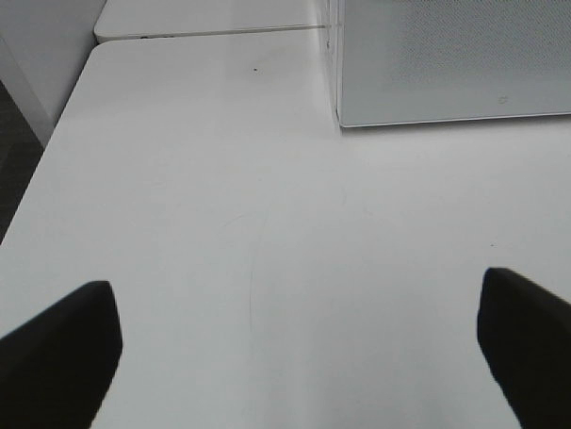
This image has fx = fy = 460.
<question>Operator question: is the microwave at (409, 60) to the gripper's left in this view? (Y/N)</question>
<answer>N</answer>
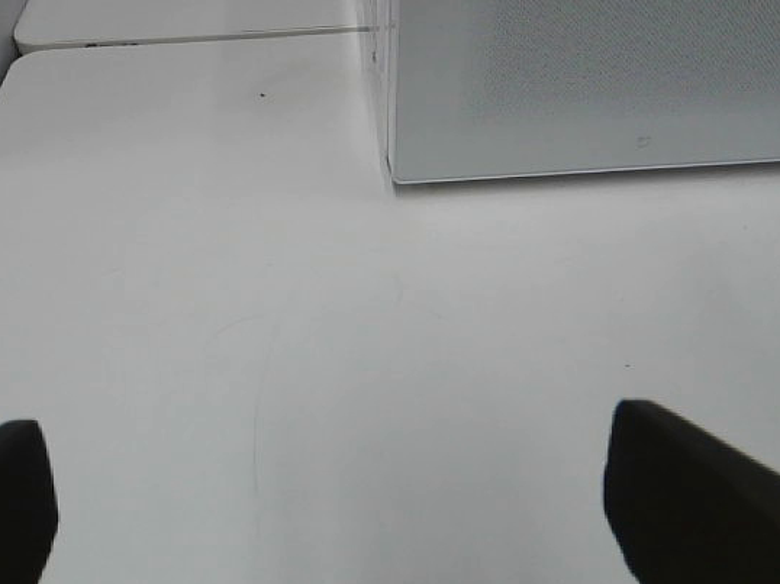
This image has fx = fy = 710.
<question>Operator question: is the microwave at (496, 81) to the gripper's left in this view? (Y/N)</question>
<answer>N</answer>
